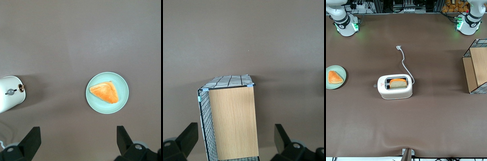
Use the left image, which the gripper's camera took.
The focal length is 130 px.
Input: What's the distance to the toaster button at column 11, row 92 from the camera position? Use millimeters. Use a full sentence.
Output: The toaster button at column 11, row 92 has a depth from the camera of 488 millimeters.
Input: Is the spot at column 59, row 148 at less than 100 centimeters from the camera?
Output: yes
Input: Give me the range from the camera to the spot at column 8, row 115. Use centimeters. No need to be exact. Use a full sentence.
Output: The spot at column 8, row 115 sits 65 centimeters from the camera.
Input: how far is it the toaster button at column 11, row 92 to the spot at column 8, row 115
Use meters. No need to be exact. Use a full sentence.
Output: The toaster button at column 11, row 92 and the spot at column 8, row 115 are 0.23 meters apart.
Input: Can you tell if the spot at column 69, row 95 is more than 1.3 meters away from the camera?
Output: no
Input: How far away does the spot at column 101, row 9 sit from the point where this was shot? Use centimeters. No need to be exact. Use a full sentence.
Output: The spot at column 101, row 9 appears at a camera distance of 57 centimeters.
